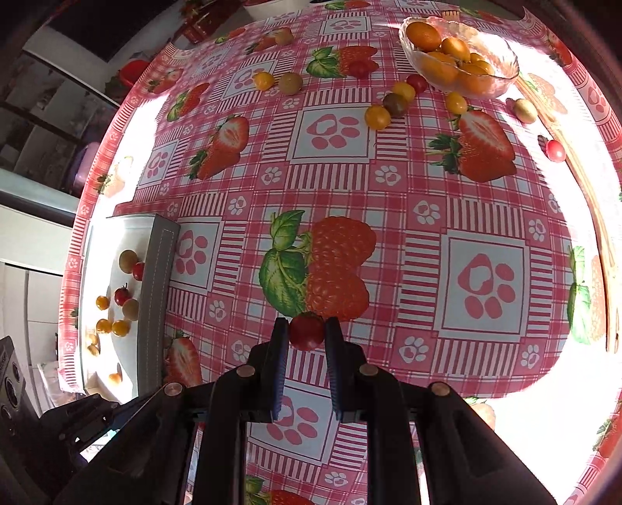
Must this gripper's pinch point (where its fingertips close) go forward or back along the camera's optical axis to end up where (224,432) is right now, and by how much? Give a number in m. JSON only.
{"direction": "back", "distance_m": 0.079}

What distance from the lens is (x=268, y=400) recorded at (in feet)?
0.226

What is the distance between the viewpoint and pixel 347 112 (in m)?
0.186

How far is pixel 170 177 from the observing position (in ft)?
0.831

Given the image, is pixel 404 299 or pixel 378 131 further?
pixel 378 131

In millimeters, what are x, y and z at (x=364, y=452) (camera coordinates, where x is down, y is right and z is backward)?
(140, 44, -135)

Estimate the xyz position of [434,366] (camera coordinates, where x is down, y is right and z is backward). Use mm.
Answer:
(68, 87, -132)

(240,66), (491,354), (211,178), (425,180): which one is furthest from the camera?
(240,66)

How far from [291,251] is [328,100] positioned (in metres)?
0.157

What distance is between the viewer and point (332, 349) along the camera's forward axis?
95 millimetres

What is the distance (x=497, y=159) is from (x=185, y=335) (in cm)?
32.1

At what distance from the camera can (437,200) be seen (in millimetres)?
149

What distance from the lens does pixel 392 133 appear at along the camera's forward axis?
16.9 centimetres

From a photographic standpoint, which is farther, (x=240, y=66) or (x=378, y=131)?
(x=240, y=66)

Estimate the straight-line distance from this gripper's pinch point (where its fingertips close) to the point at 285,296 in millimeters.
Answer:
51

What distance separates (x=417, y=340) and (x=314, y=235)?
0.105m

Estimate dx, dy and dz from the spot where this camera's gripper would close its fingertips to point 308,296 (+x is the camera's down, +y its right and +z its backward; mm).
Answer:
(-14, 2, -41)

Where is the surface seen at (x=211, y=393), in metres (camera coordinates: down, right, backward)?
(0.042, -0.030, -0.065)

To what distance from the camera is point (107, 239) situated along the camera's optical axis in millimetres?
292

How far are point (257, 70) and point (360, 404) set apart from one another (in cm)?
36.7

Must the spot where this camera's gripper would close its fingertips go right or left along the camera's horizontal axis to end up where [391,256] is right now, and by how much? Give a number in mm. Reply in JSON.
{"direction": "right", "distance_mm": 57}

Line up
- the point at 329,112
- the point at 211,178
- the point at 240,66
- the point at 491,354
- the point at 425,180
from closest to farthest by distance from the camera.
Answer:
the point at 491,354 → the point at 425,180 → the point at 329,112 → the point at 211,178 → the point at 240,66

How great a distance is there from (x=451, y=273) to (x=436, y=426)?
0.114 m

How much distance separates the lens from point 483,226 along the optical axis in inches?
5.29

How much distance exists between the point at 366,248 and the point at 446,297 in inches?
2.60

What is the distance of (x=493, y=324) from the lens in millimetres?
122
